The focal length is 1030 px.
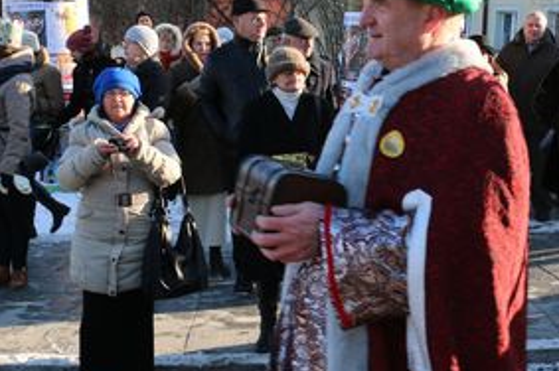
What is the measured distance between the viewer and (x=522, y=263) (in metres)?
2.31

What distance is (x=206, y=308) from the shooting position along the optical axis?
24.6 ft

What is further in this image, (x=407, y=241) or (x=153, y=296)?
(x=153, y=296)

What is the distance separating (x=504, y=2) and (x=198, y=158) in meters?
35.2

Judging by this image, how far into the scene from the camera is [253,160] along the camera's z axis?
2.58 m

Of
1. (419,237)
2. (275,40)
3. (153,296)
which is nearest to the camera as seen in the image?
(419,237)

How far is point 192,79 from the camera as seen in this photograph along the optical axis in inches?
335

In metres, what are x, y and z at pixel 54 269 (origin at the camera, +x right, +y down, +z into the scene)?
(-1.81, 0.68, 8.67)

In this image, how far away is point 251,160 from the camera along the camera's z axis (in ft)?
8.51

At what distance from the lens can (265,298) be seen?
6.32m

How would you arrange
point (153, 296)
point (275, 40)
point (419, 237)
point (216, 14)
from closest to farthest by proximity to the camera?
point (419, 237) < point (153, 296) < point (275, 40) < point (216, 14)

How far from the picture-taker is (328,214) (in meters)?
2.31

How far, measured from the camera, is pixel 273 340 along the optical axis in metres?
2.68

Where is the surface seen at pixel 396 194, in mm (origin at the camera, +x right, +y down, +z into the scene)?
(261, 20, 2286)

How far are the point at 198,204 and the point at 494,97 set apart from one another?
5850 millimetres

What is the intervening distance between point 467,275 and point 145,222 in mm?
3749

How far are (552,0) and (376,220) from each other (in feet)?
125

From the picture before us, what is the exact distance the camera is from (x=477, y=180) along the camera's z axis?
85.7 inches

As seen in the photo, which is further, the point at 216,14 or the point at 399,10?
the point at 216,14

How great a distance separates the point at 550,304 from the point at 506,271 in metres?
5.43

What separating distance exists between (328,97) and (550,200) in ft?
14.1

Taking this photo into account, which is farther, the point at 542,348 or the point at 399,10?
the point at 542,348

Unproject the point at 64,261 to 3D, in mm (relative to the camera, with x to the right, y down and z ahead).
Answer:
(-1789, 640, 8943)
